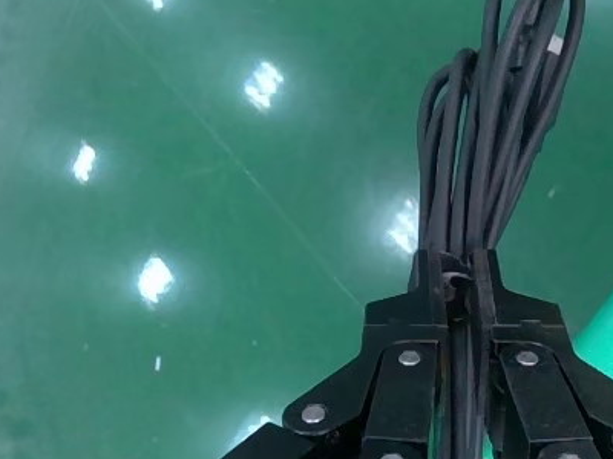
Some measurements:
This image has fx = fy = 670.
Identify the one closer to the camera: the point at <534, 435> or the point at <195, 141>. Answer in JSON. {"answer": "point at <534, 435>"}
Need depth of the point at <520, 400> from the camera. [centimetres] Answer in JSON. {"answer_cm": 10.4}
So how far away from us is the point at <558, 442> in this picture (centimetres)? Answer in JSON. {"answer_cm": 9.2}
Tell me the distance from the camera to the point at <325, 55>. [centimetres] Answer in JSON. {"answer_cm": 60.5}
dist the point at <534, 435> to the point at <147, 283> (centimetres)? Answer in JSON. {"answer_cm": 68.1}
Checking: how far is the point at <147, 283> from my camera right now (centimetres)? Answer in JSON. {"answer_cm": 74.6}
